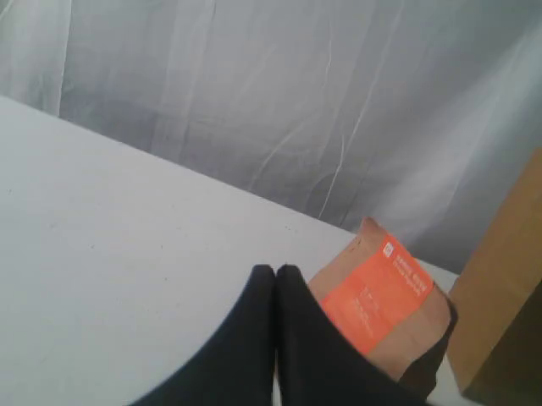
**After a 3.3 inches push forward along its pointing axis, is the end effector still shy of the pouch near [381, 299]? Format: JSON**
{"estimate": true}

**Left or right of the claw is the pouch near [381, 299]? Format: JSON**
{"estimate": "right"}

